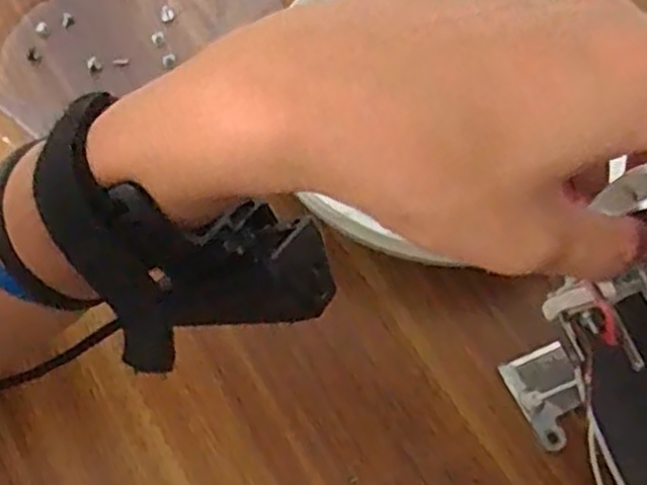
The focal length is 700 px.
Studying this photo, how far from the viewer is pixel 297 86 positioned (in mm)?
170

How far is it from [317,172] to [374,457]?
0.634 feet

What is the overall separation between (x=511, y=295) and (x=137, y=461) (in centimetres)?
20.3

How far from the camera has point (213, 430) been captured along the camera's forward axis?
0.332 metres

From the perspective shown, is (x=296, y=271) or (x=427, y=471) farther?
(x=427, y=471)

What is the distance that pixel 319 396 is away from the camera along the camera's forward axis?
34.0 centimetres

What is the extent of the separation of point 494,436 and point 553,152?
0.192m

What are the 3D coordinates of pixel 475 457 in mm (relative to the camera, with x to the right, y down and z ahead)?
(69, 98, 327)

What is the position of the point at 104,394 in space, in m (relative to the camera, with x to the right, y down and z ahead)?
(-0.106, 0.074, 0.336)

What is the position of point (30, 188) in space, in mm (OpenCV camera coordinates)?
(-90, -17, 212)

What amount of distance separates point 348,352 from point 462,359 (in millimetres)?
56

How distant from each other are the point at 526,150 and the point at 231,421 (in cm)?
21.2

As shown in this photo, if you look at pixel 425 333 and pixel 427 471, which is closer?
pixel 427 471

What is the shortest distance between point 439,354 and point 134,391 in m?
0.152

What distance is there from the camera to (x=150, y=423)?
13.08 inches

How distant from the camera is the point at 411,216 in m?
0.184

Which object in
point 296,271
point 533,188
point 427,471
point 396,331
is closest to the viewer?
point 533,188

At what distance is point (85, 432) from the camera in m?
0.329

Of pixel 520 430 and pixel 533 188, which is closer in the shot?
pixel 533 188

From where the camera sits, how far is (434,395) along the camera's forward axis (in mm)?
344

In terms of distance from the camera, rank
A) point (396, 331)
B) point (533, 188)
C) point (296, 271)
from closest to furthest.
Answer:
point (533, 188) → point (296, 271) → point (396, 331)

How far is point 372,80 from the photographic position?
0.563 ft

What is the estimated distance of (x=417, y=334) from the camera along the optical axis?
0.358 meters
